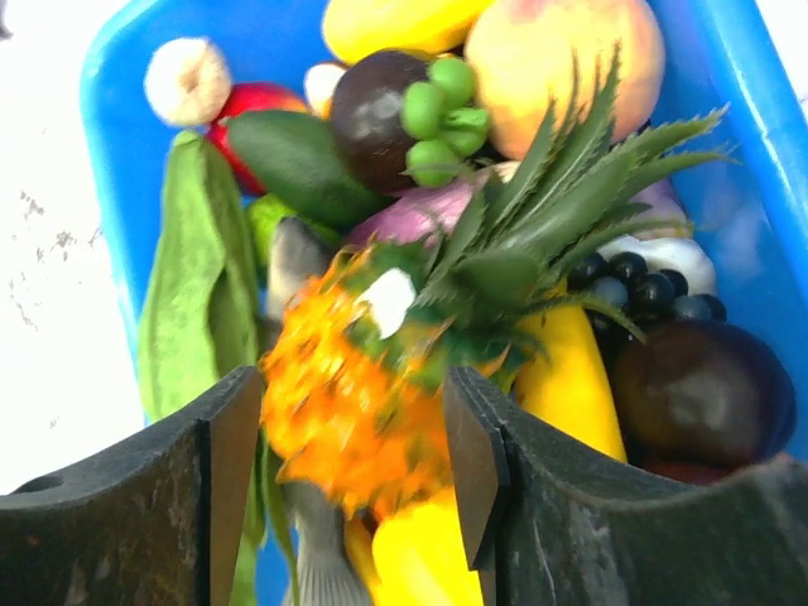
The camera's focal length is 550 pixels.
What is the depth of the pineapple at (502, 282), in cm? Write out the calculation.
Actual size ≈ 18.1 cm
Edge pixels: (283, 459), (715, 111)
Size in the image = √((715 - 283)² + (459 - 111)²) = 555 px
Depth = focal length × actual size / size in the image = 550 × 18.1 / 555 = 17.9 cm
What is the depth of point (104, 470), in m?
0.078
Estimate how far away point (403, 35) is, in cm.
25.8
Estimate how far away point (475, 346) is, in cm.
18.0
